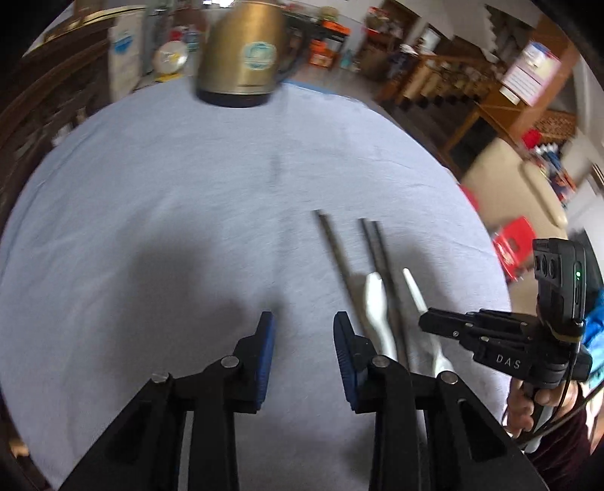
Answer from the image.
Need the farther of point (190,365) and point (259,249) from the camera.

Point (259,249)

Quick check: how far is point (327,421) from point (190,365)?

11.1 centimetres

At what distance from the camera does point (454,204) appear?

38.3 centimetres

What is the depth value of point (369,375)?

7.7 centimetres

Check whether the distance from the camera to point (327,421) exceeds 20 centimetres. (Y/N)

N

